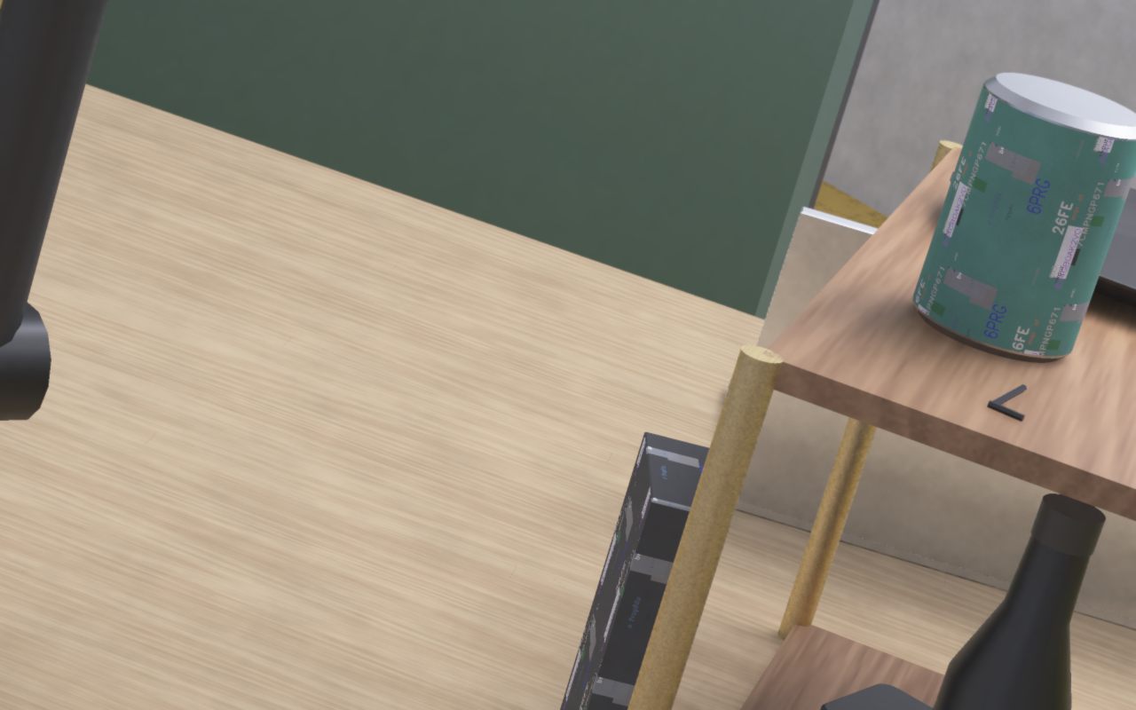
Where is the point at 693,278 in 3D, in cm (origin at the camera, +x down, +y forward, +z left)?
(-7.2, 261.8, -11.8)

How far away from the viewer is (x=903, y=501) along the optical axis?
5.973 ft

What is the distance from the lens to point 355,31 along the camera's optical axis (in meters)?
2.643

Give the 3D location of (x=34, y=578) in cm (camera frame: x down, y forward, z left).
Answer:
(11.8, 147.4, 28.2)

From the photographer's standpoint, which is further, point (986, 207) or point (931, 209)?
point (931, 209)

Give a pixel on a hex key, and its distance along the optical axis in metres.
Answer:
[1005, 398], 1.144 metres

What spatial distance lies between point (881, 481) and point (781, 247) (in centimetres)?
83.6

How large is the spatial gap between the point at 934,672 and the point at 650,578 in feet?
1.280

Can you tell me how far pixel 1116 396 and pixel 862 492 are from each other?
62.8 cm

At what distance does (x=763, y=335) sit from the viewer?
1.774 meters

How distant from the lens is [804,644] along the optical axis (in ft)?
5.375

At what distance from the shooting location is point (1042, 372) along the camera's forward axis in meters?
1.203

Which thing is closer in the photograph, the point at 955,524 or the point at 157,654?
the point at 157,654

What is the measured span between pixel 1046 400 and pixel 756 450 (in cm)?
66.0

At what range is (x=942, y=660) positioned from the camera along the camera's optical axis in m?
1.705

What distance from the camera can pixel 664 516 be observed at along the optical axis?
51.40 inches

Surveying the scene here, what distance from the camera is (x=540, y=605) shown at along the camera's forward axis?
63.73 inches

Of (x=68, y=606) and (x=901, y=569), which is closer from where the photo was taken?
(x=68, y=606)
